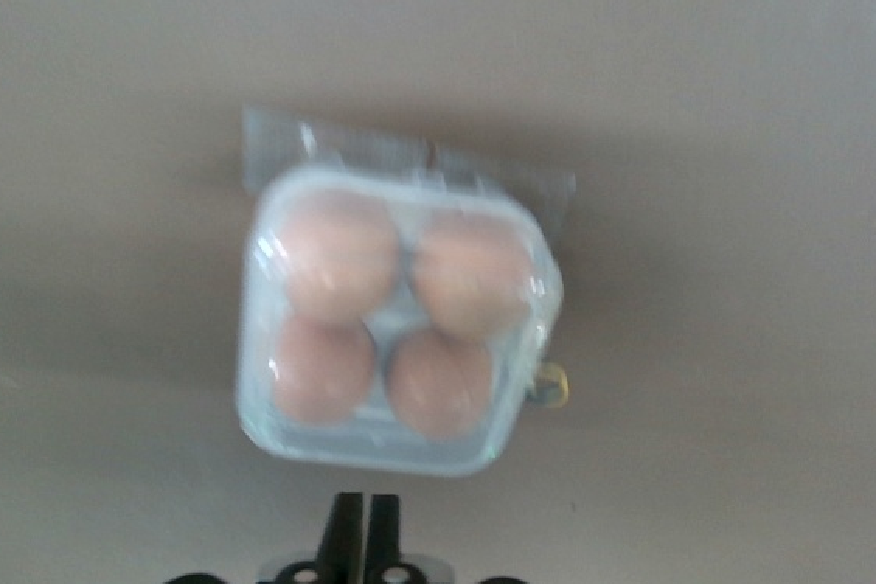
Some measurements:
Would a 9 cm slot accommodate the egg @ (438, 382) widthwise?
Yes
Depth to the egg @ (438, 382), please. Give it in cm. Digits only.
21.6
